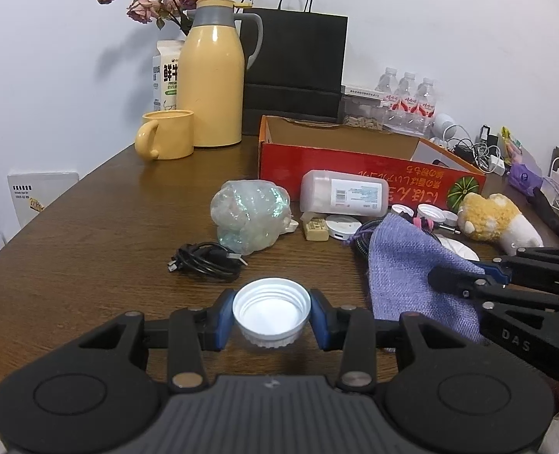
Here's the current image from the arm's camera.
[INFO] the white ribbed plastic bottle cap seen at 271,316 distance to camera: 13.7 cm
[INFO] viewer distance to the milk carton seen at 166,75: 53.4 cm
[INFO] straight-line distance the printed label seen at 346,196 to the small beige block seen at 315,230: 4.5 cm
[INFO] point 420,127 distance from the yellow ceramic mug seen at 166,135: 68.5 cm
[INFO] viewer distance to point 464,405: 4.3 cm
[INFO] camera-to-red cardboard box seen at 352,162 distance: 32.4 cm
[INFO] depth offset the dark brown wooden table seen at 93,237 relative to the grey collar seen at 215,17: -19.1 cm
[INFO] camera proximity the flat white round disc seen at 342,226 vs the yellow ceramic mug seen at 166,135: The flat white round disc
